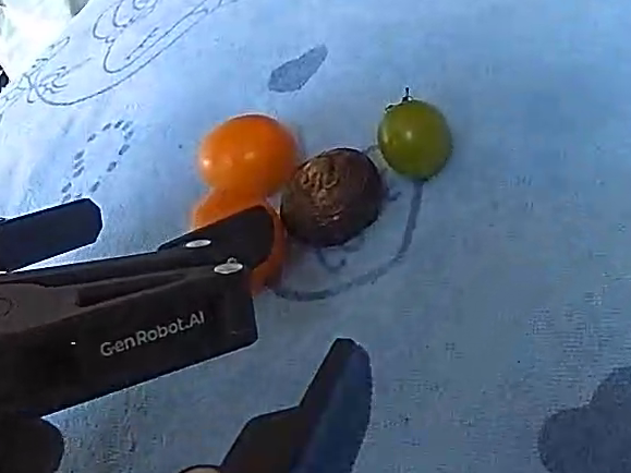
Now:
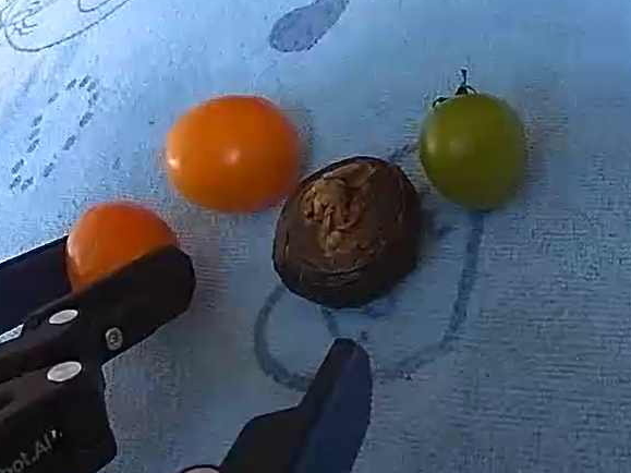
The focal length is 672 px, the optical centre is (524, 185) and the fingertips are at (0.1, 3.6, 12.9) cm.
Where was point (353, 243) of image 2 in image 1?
[335, 196]
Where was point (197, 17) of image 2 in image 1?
[209, 72]
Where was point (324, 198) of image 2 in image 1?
[315, 169]
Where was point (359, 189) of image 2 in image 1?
[338, 164]
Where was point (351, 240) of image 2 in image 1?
[334, 194]
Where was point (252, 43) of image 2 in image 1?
[254, 87]
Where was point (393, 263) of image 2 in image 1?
[362, 215]
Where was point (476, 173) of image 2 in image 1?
[417, 152]
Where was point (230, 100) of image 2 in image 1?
[246, 118]
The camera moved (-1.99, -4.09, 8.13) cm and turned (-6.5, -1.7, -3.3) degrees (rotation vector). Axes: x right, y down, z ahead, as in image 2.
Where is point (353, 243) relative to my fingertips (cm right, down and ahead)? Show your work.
Same point in image 1: (335, 196)
Lens distortion: small
Corrected for the turn = (335, 196) rotated by (6.5, 1.7, 3.3) degrees = (357, 109)
Disparity in y = 109 − 243 = -134 px
Pixels from centre = 109 − 185 = -76 px
Depth = (focal length × move down − pixels from centre × move ahead) ÷ disparity = (672 × (-4.09) − (-76) × 8.13) ÷ (-134) = (-2748.48 − (-617.88)) ÷ (-134) = -2130.6 ÷ (-134) = 15.9 cm
Right of the camera ≈ -4.2 cm
Down from the camera ≈ 1.4 cm
Offset = (right, down, depth) − fingertips = (-4.2, 1.4, 15.9) − (0.1, 3.6, 12.9) = (-4.3, -2.2, 3.0) cm
Is that point where the fingertips would close? no
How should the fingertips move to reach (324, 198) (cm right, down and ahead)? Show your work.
Same point in image 1: (315, 169)
Lens distortion: small
Corrected for the turn = (315, 169) rotated by (6.5, 1.7, 3.3) degrees = (338, 81)
Disparity in y = 81 − 198 = -117 px
Pixels from centre = 81 − 185 = -104 px
Depth = (focal length × move down − pixels from centre × move ahead) ÷ disparity = (672 × (-4.09) − (-104) × 8.13) ÷ (-117) = (-2748.48 − (-845.52)) ÷ (-117) = -1902.96 ÷ (-117) = 16.3 cm
Right of the camera ≈ -5.0 cm
Down from the camera ≈ 0.3 cm
Offset = (right, down, depth) − fingertips = (-5.0, 0.3, 16.3) − (0.1, 3.6, 12.9) = (-5.1, -3.3, 3.4) cm
Is that point where the fingertips would close? no
